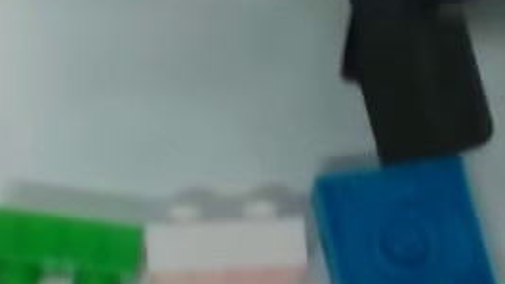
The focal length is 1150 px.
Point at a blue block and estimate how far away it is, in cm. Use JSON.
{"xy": [401, 231], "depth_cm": 23.6}
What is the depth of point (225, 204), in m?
0.246
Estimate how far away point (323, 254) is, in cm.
24.2
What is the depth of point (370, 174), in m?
0.239
